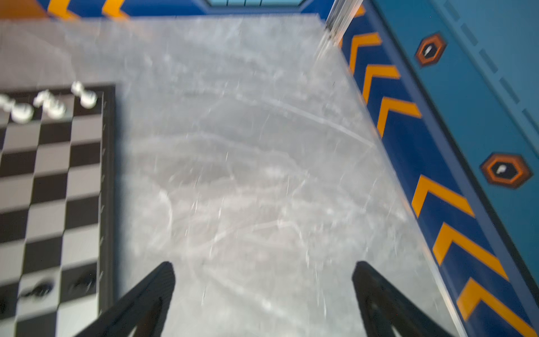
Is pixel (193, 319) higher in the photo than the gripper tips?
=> no
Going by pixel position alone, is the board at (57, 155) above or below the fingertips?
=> above
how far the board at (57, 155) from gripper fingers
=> 0.311m
